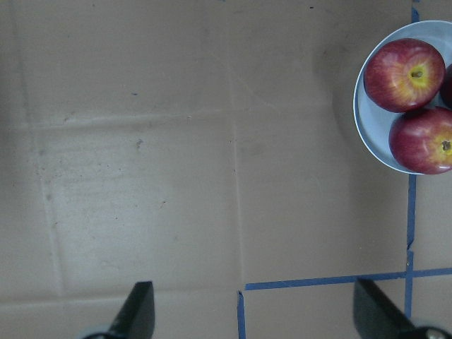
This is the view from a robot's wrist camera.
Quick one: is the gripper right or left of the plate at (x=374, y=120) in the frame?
left

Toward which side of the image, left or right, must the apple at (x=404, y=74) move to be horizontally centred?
left

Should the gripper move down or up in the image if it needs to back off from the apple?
down

